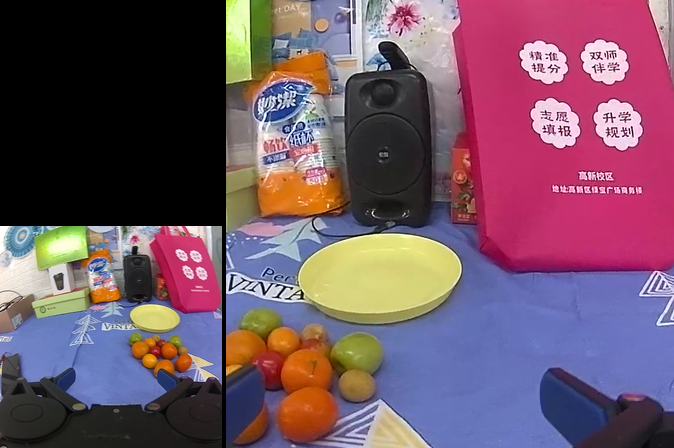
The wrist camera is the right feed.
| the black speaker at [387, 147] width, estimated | 12.8 cm |
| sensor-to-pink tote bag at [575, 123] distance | 51.6 cm |
